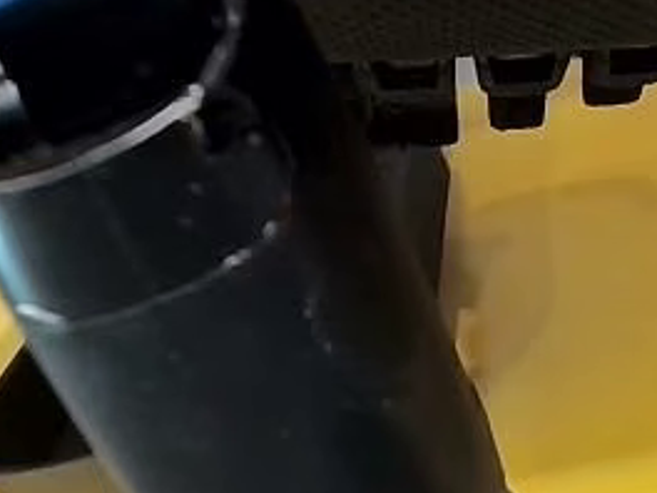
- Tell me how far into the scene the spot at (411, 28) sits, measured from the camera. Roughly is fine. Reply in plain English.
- Depth: 7cm.
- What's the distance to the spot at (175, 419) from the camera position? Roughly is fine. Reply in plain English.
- Around 7cm.
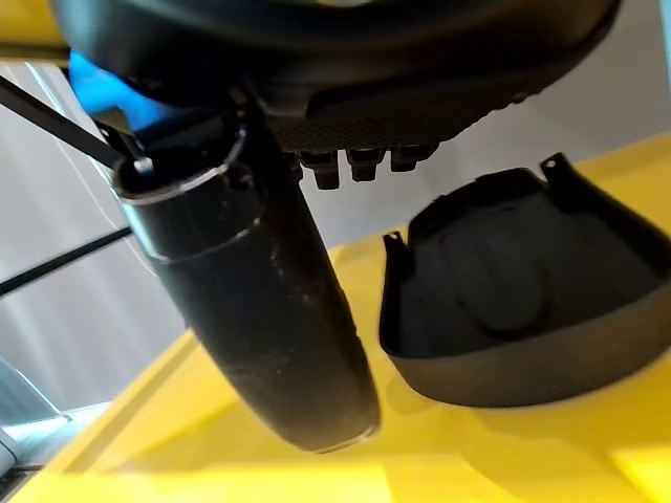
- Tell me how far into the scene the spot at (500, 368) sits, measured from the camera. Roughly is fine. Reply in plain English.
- Depth: 15cm.
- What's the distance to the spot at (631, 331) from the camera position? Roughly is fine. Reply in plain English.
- Around 13cm.
